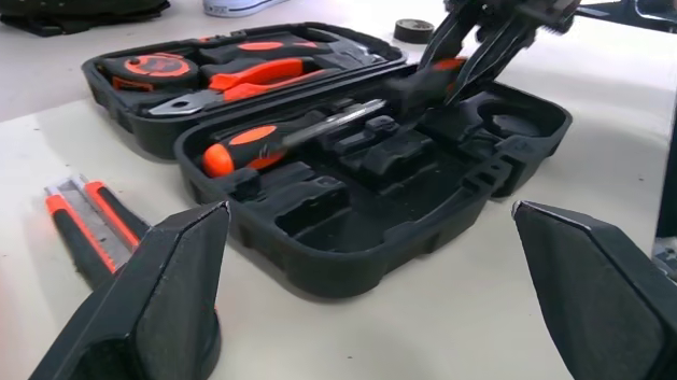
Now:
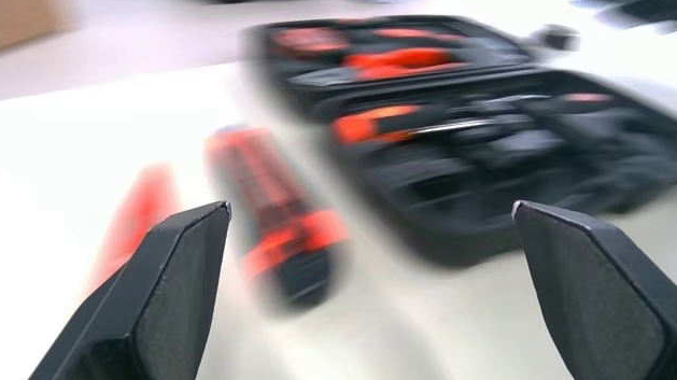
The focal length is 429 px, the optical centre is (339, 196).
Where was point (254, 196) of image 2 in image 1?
[105, 260]
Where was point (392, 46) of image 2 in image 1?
[251, 62]
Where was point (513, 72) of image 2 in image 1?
[380, 72]
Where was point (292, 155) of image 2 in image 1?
[154, 201]
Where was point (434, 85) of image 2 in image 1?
[301, 97]
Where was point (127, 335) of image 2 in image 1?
on the gripper
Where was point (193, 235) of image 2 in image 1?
on the gripper
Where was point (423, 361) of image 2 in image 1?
out of view
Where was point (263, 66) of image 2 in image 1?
[105, 103]
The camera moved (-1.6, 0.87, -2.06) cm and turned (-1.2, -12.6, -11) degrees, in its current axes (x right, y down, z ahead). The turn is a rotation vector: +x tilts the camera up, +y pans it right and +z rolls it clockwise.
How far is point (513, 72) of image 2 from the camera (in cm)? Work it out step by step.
Match in image 1: (380, 72)
Lens distortion: small
Without the rotation = (380, 72) rotated by (1.2, 12.6, 11) degrees = (505, 75)
Shift in x = 505 - 513 = -8 px, too small to triangulate
Depth by eye ~ 33.1 cm
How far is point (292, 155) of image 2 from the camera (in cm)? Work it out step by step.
Match in image 1: (154, 201)
Lens distortion: small
Without the rotation = (154, 201) rotated by (1.2, 12.6, 11) degrees = (260, 168)
Shift in x = 260 - 292 = -32 px
Pixels from centre = 260 - 339 = -79 px
Depth = (focal length * move right - pixels from centre * move ahead) / shift = (429 * (-1.6) - (-79) * (-2.06)) / (-32) = (-686.4 - 162.74) / (-32) = -849.14 / (-32) = 26.5 cm
